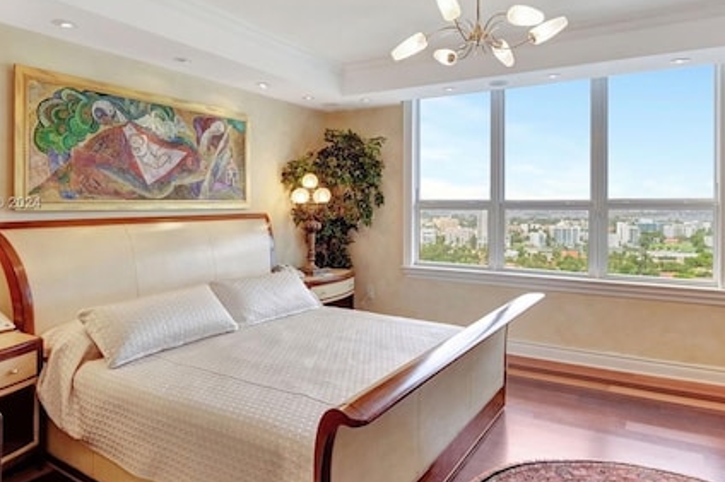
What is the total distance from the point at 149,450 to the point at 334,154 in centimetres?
337

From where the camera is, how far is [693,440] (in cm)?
295

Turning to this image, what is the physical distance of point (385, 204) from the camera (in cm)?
508

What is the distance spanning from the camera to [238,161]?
13.9 ft

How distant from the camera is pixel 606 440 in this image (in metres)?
2.95

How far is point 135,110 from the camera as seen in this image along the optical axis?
11.1 feet

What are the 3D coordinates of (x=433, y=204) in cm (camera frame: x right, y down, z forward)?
(74, -40, 493)

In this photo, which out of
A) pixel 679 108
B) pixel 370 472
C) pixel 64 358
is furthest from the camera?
pixel 679 108

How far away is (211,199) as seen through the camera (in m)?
4.00

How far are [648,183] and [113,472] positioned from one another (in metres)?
4.19

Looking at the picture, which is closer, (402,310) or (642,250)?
(642,250)

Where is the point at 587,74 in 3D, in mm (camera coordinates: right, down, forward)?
(1824, -1359, 3725)

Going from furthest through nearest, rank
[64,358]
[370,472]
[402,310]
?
[402,310] > [64,358] > [370,472]

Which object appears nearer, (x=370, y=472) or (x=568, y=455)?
(x=370, y=472)

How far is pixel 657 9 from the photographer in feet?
10.0

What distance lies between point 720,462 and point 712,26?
267cm

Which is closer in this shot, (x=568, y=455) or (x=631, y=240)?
(x=568, y=455)

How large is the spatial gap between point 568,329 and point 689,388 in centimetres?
95

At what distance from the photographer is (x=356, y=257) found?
534 centimetres

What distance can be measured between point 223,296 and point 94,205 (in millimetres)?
1046

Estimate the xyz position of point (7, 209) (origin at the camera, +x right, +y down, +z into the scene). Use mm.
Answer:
(-2080, -196, 2812)

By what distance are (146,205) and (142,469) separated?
77.7 inches

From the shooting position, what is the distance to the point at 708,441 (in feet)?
9.62
